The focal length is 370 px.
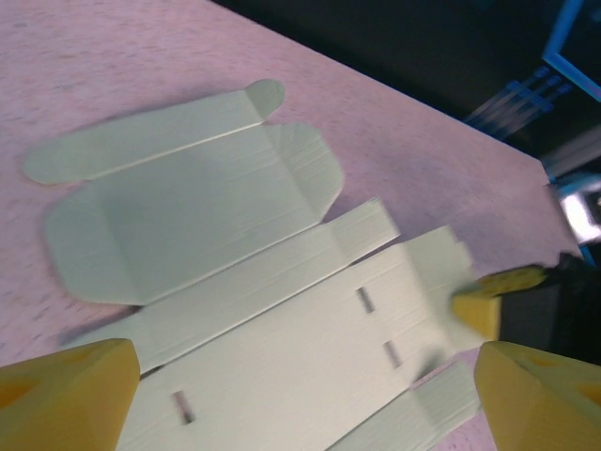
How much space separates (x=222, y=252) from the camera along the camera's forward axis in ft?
0.88

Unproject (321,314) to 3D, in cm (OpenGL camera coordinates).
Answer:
(1.5, -6.5, -26.7)

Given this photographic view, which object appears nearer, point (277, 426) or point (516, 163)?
point (277, 426)

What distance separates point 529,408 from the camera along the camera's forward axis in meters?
0.07

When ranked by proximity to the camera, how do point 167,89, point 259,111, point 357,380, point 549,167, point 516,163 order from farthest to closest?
point 549,167 > point 516,163 > point 259,111 > point 167,89 > point 357,380

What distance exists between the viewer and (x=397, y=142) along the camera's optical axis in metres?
0.50

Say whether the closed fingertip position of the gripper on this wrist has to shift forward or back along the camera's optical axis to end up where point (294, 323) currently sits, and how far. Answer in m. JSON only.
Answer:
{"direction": "forward", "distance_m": 0.168}

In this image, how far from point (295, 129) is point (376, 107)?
0.722 ft

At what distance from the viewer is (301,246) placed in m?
0.28

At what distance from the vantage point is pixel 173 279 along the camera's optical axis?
0.26 metres

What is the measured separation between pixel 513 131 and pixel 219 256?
0.69 m

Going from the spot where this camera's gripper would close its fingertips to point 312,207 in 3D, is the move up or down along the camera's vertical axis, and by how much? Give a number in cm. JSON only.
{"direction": "up", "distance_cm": 4.9}

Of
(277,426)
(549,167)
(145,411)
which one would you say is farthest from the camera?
(549,167)

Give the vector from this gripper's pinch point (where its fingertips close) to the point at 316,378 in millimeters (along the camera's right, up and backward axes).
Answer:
(10, -73, -162)

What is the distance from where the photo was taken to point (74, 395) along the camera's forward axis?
70 mm

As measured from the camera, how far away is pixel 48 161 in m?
0.25

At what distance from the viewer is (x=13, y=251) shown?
219mm

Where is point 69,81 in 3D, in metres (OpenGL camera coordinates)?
(-0.181, 0.113, -0.283)

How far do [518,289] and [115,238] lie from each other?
0.28 meters

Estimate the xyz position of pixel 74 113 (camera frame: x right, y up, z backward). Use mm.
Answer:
(-172, 85, -275)

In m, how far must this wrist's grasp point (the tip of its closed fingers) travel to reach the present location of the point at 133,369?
0.04

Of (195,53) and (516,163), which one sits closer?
(195,53)

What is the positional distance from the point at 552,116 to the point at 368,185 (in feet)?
1.66

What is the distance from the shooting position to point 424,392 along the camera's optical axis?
0.27 metres

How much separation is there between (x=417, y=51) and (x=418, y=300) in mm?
406

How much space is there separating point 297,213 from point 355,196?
5.20 inches

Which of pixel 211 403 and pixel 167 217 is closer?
pixel 211 403
